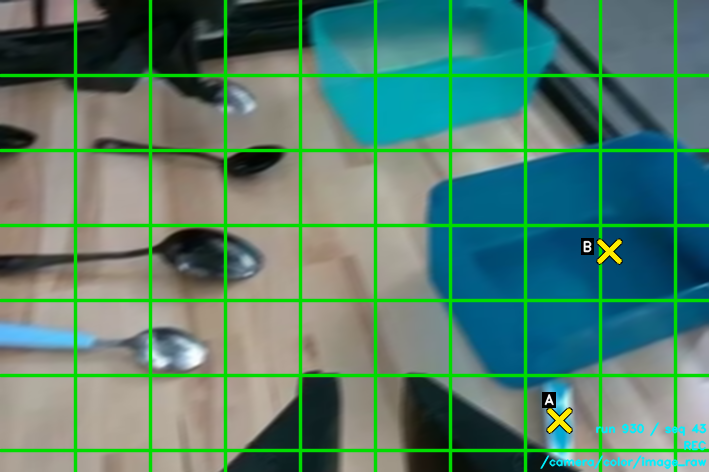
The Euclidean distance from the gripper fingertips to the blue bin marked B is 349 millimeters.
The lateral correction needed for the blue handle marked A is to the right.
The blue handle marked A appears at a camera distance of 308 millimeters.
